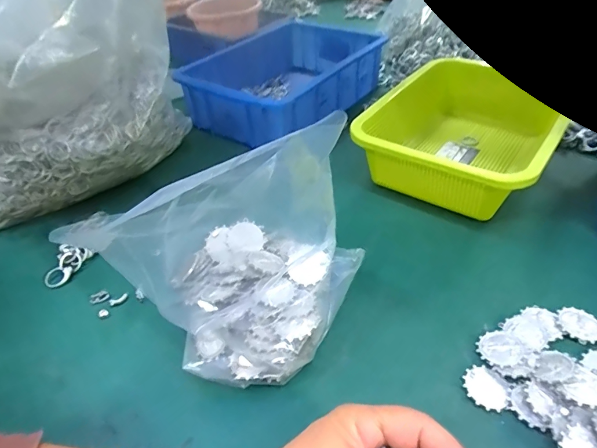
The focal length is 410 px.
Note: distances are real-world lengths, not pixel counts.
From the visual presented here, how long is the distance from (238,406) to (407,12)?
2.517 ft

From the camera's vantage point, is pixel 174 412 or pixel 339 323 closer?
pixel 174 412

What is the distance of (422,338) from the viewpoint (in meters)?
0.331

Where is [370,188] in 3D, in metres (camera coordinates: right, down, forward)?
(0.086, -0.043, 0.487)

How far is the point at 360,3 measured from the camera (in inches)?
40.57

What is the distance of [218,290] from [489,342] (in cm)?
21.6

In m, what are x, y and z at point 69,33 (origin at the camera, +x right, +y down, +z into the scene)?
(-0.208, -0.173, 0.368)

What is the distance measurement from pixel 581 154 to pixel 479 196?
0.220m

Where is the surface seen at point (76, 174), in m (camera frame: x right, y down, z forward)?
(-0.232, -0.052, 0.424)

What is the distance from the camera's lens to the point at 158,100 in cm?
45.3

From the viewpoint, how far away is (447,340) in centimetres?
32.7

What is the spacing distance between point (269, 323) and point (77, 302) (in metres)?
0.196

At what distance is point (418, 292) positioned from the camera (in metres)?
0.368

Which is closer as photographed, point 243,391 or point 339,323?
point 243,391

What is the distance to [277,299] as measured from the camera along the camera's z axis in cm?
31.1

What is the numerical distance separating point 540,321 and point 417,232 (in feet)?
0.461

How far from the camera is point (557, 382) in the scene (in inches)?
11.12

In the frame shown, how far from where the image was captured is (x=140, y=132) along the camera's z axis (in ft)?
1.440

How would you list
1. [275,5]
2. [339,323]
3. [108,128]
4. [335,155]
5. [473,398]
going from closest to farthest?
1. [473,398]
2. [339,323]
3. [108,128]
4. [335,155]
5. [275,5]

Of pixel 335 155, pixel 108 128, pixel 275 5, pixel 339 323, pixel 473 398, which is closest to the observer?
pixel 473 398

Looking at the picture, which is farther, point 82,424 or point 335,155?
point 335,155

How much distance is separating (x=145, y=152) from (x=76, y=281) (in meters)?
0.163

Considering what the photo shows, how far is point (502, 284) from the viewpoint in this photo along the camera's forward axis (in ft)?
1.196
